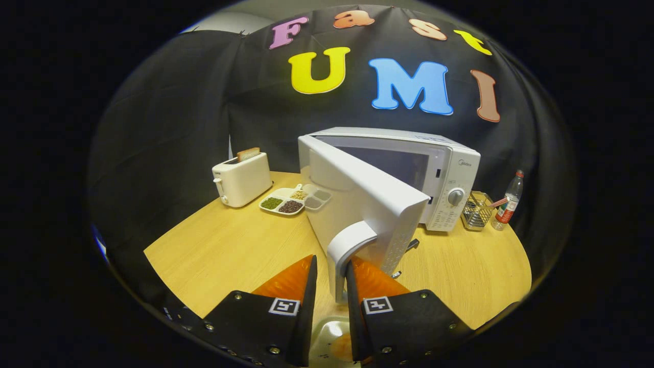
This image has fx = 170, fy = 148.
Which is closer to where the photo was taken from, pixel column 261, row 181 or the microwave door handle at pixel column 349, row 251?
The microwave door handle at pixel column 349, row 251 is the nearer one.
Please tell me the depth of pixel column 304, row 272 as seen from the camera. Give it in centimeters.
Maybe 10.6 centimeters.
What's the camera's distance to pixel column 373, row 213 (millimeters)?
About 124 millimeters from the camera.
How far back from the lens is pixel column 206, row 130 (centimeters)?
Roughly 66.0 centimeters from the viewpoint.
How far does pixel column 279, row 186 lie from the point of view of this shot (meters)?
I'd say 0.679 meters.
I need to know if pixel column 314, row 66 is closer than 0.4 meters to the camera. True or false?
false
